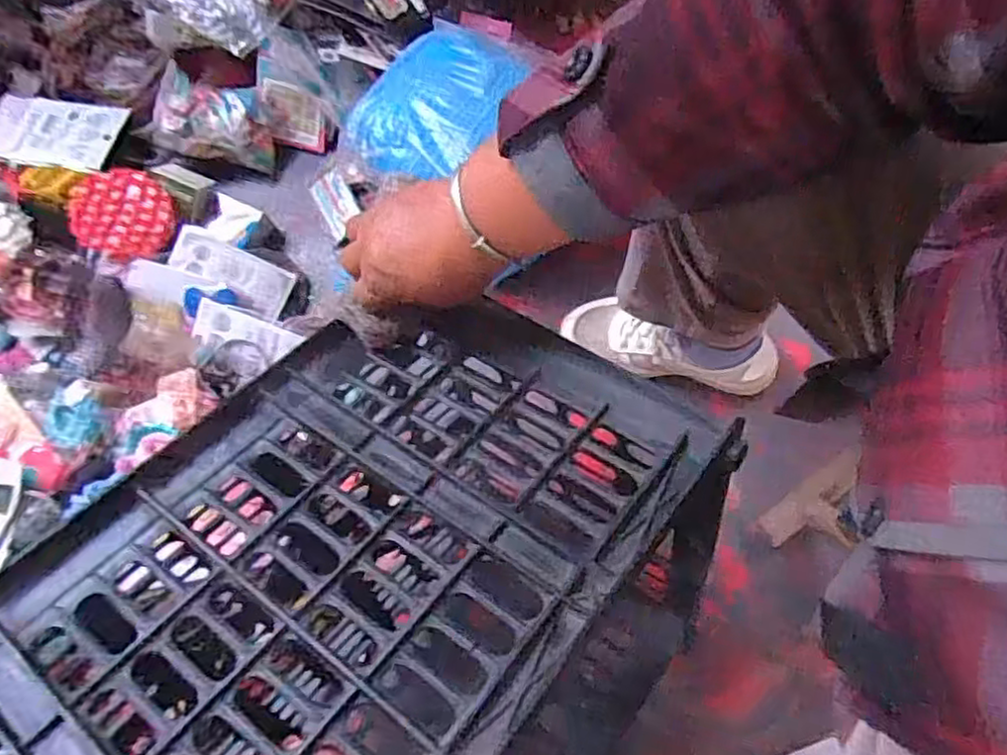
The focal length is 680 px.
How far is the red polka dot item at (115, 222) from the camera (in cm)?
74.3
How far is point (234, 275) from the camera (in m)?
0.763
